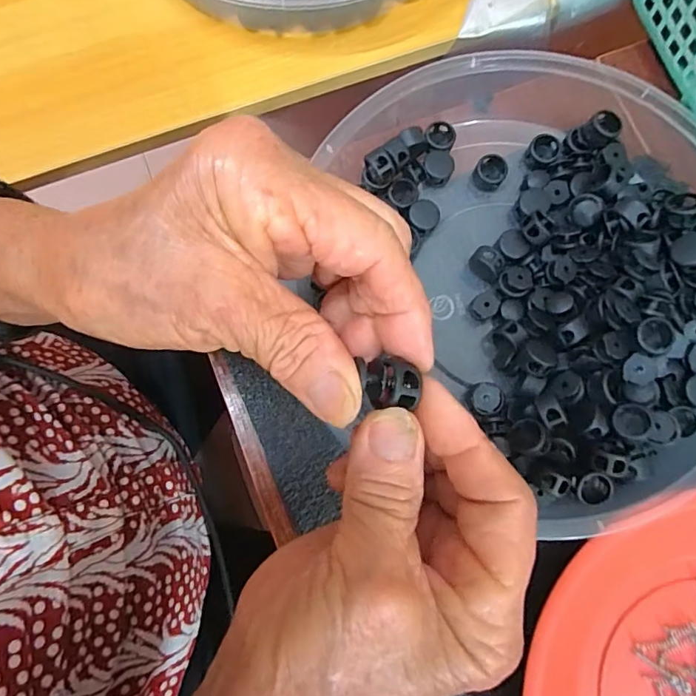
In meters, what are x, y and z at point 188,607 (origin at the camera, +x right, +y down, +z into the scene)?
(-0.103, 0.167, 0.299)

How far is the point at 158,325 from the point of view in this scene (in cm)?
13.2

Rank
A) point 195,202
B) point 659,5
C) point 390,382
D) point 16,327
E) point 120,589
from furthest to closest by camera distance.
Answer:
point 659,5 > point 120,589 > point 16,327 > point 390,382 > point 195,202

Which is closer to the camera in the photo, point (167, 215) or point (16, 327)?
point (167, 215)

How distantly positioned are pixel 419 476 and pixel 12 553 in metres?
0.187

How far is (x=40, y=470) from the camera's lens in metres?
0.252

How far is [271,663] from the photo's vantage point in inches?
5.03

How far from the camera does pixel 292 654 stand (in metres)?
0.125

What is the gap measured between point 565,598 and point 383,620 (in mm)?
132

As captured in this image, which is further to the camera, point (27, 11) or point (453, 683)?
point (27, 11)

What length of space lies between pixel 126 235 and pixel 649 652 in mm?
285

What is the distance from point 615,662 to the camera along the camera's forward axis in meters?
0.226

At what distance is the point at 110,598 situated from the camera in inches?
10.04

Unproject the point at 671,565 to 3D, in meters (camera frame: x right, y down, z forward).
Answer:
(0.157, 0.107, 0.233)

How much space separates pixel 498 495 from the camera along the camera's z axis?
0.462 ft

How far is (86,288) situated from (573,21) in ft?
1.154

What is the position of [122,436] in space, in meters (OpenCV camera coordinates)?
(-0.146, 0.058, 0.304)

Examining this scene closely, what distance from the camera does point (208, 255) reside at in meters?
0.124

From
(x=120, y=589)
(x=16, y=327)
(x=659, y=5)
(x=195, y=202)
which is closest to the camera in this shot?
(x=195, y=202)

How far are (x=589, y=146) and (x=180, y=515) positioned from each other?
0.330 metres

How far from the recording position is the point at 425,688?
128mm

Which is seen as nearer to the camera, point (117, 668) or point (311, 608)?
point (311, 608)

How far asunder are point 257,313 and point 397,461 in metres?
0.062
